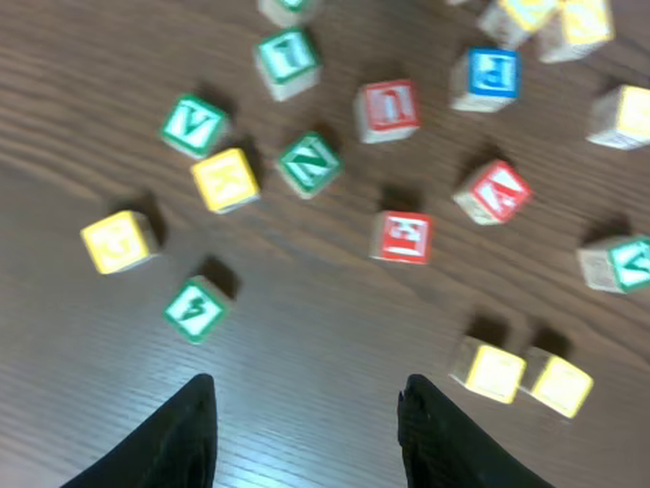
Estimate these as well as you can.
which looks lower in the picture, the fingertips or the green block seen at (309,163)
The fingertips
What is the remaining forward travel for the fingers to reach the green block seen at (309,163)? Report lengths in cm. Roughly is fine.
About 19 cm
